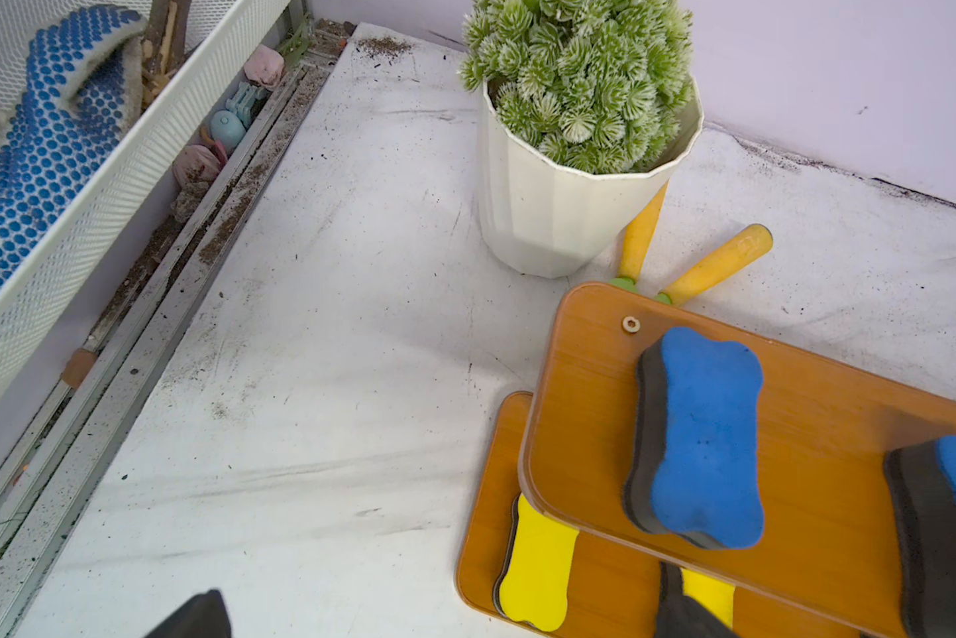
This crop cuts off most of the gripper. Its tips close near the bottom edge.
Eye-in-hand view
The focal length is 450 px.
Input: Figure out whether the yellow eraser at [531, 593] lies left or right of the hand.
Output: right
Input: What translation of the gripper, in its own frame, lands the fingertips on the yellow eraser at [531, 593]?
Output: right by 4.8 cm, down by 13.4 cm, forward by 11.0 cm
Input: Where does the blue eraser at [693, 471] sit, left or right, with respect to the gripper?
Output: right
